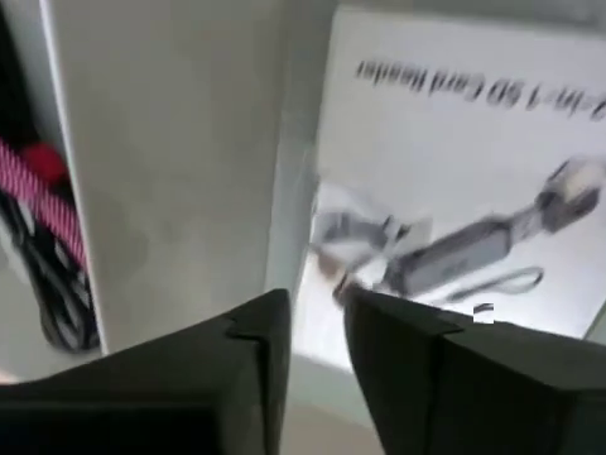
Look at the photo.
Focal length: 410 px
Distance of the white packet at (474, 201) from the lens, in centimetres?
The white packet at (474, 201) has a depth from the camera of 12.6 centimetres.
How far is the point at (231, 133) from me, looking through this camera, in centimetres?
Relative to the camera, the point at (231, 133) sits at a depth of 12.4 centimetres.
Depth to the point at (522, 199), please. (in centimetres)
The point at (522, 199) is at a depth of 12.2 centimetres.
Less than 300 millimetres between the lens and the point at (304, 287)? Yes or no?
Yes
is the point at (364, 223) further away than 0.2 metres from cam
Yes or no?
No
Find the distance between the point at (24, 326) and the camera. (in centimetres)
From the lens, the point at (24, 326) is about 20.1 centimetres away.
